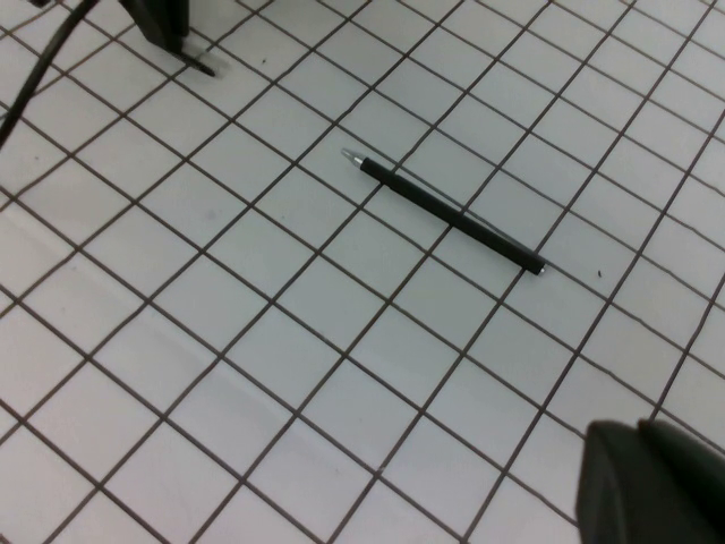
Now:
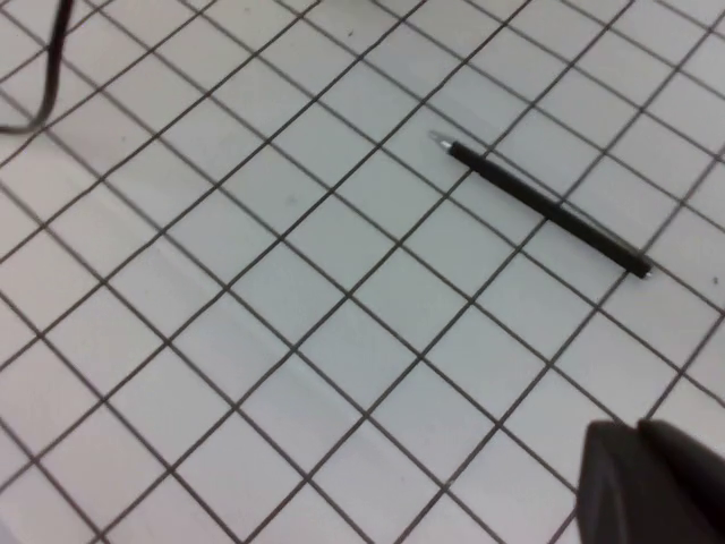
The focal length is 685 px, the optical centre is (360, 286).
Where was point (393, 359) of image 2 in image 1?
[319, 359]
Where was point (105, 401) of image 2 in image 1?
[24, 422]
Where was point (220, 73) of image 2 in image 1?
[135, 95]
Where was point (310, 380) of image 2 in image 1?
[239, 384]
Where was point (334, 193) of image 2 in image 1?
[254, 207]
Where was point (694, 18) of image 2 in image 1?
[571, 53]
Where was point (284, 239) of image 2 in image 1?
[206, 252]
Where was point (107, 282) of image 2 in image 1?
[21, 301]
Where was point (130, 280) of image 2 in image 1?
[46, 298]
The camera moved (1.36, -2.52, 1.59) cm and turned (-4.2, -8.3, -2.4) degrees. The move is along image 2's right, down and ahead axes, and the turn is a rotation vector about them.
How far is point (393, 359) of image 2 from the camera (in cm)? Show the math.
Same point in image 1: (319, 359)
Lens distortion: small
Corrected for the turn = (319, 359) rotated by (4.2, 8.3, 2.4) degrees = (416, 309)
Disparity in y = 309 - 359 = -50 px
Pixels from centre = 309 - 286 = 23 px
Depth = (focal length * move down - pixels from centre * move ahead) / disparity = (685 * (-2.52) - 23 * 1.59) / (-50) = (-1726.2 - 36.57) / (-50) = -1762.77 / (-50) = 35.3 cm
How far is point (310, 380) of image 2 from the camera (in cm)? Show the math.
Same point in image 1: (239, 384)
Lens distortion: small
Corrected for the turn = (239, 384) rotated by (4.2, 8.3, 2.4) degrees = (337, 329)
Disparity in y = 329 - 380 = -51 px
Pixels from centre = 329 - 286 = 43 px
Depth = (focal length * move down - pixels from centre * move ahead) / disparity = (685 * (-2.52) - 43 * 1.59) / (-51) = (-1726.2 - 68.37) / (-51) = -1794.57 / (-51) = 35.2 cm
